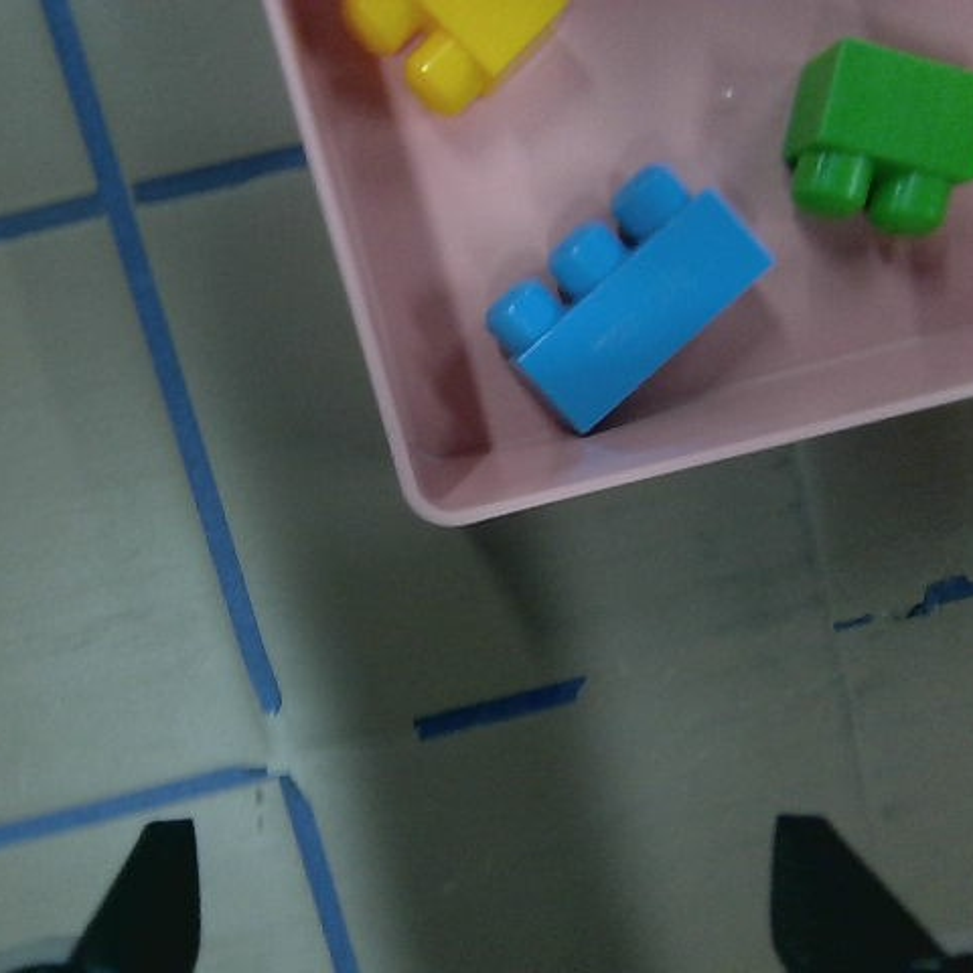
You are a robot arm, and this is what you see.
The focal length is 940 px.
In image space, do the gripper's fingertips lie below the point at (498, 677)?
Yes.

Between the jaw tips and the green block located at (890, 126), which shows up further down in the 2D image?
In the 2D image, the jaw tips appear further down.

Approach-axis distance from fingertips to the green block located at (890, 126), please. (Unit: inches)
The green block located at (890, 126) is 8 inches ahead.

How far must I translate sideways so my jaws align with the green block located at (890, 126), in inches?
I'd say 6 inches right.

